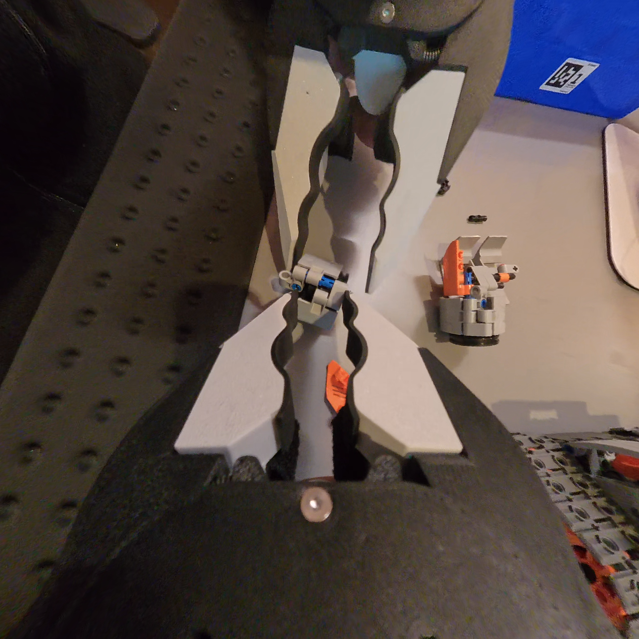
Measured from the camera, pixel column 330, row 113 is 0.121 m away.
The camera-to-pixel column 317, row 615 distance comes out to 0.038 m.
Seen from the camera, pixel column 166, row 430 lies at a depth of 0.066 m.
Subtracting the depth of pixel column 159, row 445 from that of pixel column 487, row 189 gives 0.194 m.
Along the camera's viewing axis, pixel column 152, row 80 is 0.182 m out.
